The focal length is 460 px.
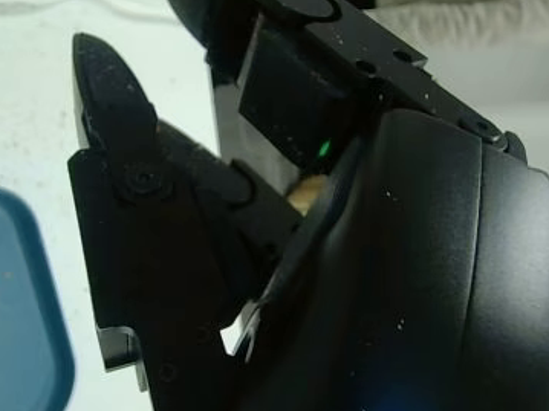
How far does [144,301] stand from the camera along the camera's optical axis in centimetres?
7.2

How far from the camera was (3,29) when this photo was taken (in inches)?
10.41

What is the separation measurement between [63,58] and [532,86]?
3.748m

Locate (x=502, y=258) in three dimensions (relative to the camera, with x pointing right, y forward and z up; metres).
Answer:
(0.032, 0.067, -0.008)

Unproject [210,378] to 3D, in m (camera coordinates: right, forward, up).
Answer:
(-0.010, 0.068, -0.026)

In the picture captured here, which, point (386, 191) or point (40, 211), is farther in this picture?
point (40, 211)

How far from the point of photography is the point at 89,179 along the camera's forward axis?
0.268 feet

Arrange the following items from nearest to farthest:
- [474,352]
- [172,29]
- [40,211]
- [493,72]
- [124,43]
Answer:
[474,352] → [40,211] → [124,43] → [172,29] → [493,72]

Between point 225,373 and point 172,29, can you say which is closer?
point 225,373

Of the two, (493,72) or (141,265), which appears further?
(493,72)

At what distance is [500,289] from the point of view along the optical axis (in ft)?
0.210

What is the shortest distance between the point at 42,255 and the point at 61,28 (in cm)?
15.7

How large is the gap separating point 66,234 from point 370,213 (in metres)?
0.301

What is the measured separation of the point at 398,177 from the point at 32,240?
0.272 m

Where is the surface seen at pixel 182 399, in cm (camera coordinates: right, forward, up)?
(-1.3, 6.5, -2.8)

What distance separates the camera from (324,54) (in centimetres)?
9.1

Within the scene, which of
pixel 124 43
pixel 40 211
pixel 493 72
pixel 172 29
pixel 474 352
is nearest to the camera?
pixel 474 352

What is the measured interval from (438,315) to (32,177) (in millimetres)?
291

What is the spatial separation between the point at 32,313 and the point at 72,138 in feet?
0.409

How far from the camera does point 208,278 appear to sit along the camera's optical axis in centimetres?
7.6

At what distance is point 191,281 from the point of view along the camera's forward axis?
7.5cm

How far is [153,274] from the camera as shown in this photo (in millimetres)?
75

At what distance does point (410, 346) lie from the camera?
0.188 feet
